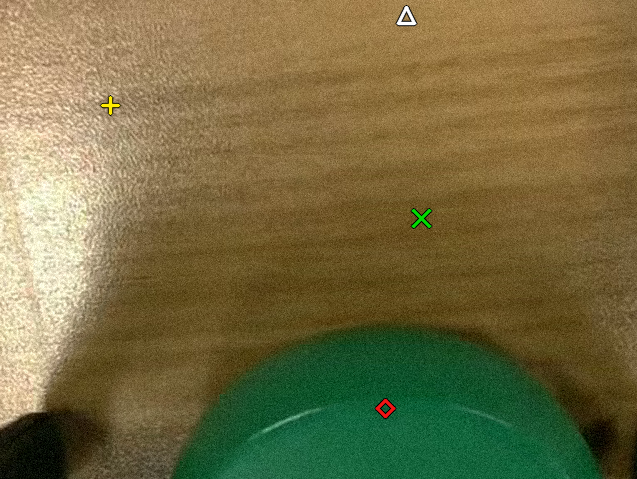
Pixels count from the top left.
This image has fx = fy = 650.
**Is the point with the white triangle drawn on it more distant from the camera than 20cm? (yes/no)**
No

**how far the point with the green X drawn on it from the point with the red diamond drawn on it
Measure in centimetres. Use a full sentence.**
Measured in 3D, the distance from the point with the green X drawn on it to the point with the red diamond drawn on it is 2.7cm.

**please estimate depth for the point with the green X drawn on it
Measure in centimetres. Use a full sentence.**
The scene depth at the point with the green X drawn on it is 8.8cm.

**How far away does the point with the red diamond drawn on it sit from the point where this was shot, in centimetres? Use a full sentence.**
The distance between the camera and the point with the red diamond drawn on it comes out to 7.4cm.

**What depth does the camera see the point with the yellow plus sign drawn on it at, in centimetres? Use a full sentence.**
The depth of the point with the yellow plus sign drawn on it is 8.6cm.

